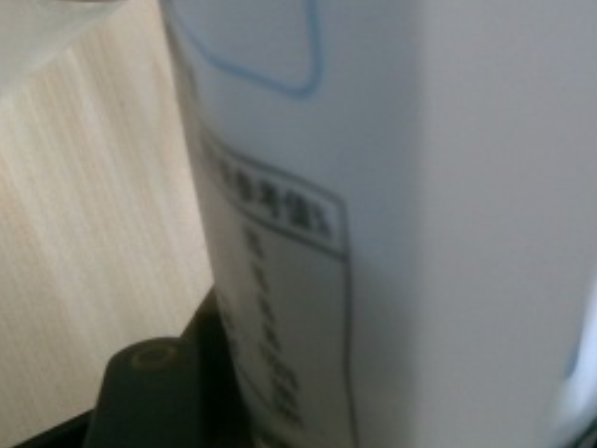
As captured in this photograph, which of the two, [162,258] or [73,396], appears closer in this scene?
[73,396]

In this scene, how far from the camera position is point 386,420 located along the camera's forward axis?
0.053 metres

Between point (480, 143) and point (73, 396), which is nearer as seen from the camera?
point (480, 143)

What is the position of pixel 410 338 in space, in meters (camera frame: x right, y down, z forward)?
(0.011, 0.011, 0.048)

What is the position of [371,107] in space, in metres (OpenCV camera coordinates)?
(0.006, -0.009, 0.041)

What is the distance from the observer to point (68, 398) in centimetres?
13.9

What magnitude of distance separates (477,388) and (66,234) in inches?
5.23

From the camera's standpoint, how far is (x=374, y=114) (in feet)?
0.137

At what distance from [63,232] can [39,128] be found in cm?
3.1

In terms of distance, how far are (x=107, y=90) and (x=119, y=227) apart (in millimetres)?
49

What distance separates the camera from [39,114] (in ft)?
0.529

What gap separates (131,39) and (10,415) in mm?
134

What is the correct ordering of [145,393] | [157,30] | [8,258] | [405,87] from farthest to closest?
[157,30] > [8,258] > [145,393] > [405,87]

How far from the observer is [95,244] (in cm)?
16.0

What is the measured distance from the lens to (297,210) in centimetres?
4.8

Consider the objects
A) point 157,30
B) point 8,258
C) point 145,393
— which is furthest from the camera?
point 157,30

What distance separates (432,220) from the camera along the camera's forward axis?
0.043 m

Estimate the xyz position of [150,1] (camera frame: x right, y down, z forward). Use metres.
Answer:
(-0.058, -0.089, 0.219)

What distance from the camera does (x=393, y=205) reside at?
0.044m

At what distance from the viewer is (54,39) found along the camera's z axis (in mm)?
90

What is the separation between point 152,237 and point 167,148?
0.037m
